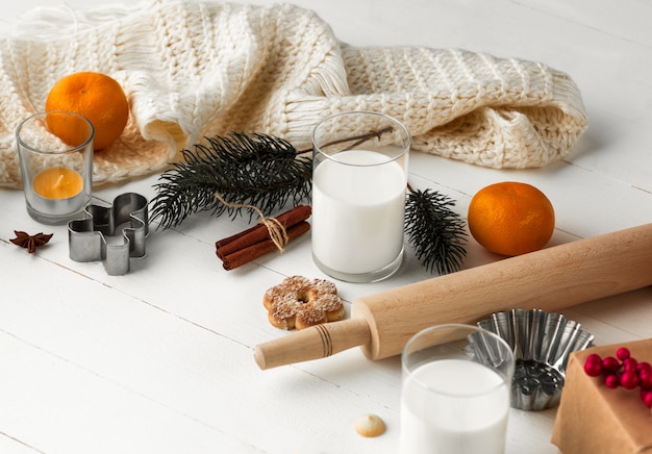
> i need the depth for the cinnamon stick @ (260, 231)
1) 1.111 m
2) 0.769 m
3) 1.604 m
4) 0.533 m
1) 1.111 m
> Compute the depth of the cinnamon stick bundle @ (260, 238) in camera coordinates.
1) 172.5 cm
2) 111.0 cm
2) 111.0 cm
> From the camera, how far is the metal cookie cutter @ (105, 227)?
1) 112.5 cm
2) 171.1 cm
1) 112.5 cm
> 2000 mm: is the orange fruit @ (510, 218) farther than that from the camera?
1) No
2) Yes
1) No
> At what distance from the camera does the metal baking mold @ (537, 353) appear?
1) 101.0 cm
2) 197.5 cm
1) 101.0 cm
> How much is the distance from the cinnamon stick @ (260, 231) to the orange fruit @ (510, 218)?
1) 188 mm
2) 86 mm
1) 188 mm
